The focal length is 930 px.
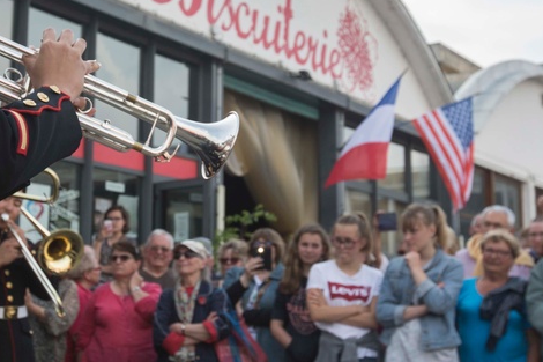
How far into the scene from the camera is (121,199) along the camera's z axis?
439 inches

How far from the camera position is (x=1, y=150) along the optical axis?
5.88ft

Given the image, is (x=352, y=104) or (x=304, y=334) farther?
(x=352, y=104)

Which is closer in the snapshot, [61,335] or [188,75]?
[61,335]

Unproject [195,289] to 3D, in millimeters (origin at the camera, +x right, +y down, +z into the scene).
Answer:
(-587, 838, 7184)

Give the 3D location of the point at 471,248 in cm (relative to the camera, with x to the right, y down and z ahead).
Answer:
(179, 60, 856)

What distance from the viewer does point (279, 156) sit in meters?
14.3

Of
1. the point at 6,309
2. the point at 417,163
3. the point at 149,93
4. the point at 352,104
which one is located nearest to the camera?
the point at 6,309

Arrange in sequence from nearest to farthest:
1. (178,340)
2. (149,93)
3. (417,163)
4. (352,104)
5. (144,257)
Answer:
(178,340) → (144,257) → (149,93) → (352,104) → (417,163)

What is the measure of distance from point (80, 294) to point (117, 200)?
3.44m

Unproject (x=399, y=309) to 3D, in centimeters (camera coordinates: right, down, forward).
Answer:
(90, 91, 678)

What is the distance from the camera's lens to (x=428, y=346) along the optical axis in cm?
672

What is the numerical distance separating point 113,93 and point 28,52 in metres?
0.61

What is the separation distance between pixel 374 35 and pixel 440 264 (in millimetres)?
10062

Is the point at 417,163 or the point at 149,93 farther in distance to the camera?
the point at 417,163

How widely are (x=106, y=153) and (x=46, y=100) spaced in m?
9.02

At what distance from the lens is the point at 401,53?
17.4 metres

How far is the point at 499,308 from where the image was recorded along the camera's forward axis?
22.8ft

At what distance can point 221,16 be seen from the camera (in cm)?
1273

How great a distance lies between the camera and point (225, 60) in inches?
498

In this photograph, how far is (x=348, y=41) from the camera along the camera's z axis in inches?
617

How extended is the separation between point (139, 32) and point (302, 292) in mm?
5267

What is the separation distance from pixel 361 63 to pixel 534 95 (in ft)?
26.4
